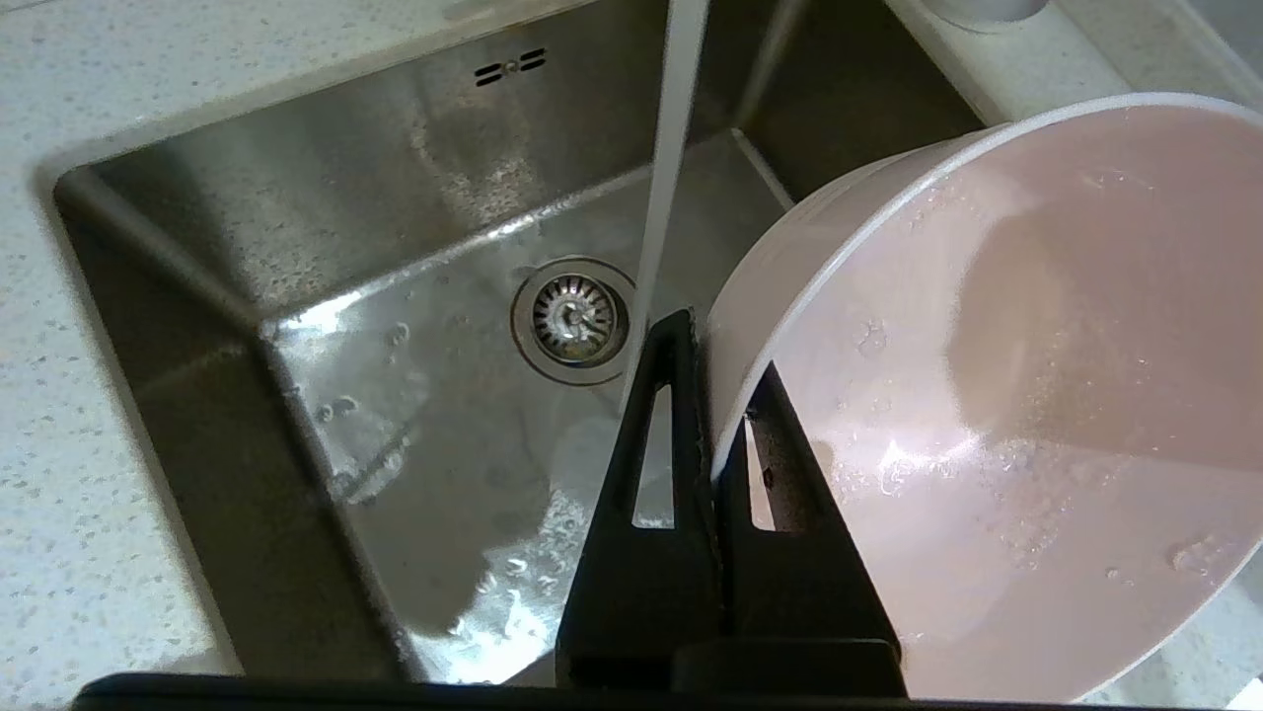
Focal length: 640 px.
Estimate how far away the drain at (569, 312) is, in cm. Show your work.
Real size ≈ 11.6 cm
Opposite edges: (561, 383), (577, 256)
Size in pixels = sqrt((577 - 561)^2 + (383 - 256)^2) = 128 px
Depth = focal length * real size / size in pixels = 640 * 11.6 / 128 = 58.0 cm
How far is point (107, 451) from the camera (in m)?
0.27
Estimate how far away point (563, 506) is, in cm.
49.7
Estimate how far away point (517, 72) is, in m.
0.42
